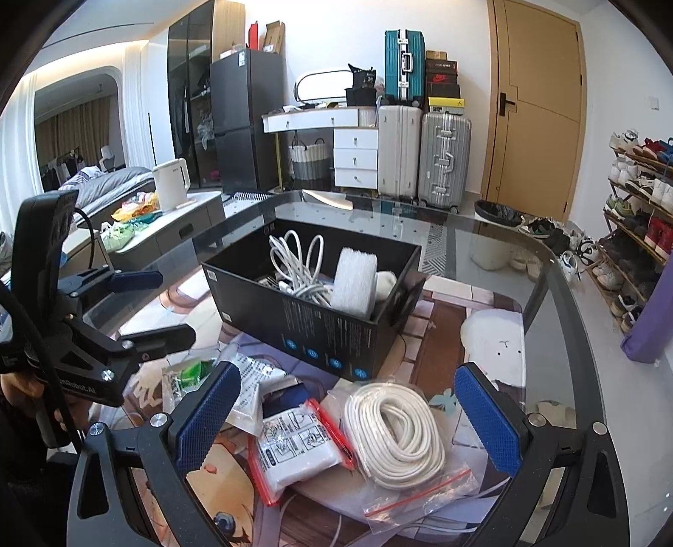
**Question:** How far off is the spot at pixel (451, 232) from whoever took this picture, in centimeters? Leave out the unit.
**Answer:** 51.6

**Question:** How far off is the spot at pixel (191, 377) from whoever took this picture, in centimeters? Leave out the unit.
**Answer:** 18.2

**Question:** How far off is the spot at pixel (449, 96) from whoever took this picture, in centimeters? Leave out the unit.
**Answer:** 141.3

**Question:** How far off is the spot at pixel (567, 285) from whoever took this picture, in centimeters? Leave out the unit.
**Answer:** 30.7

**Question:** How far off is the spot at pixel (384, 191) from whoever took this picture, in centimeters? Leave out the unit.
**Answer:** 190.7

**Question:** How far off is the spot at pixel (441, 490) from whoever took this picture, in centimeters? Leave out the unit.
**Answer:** 11.7

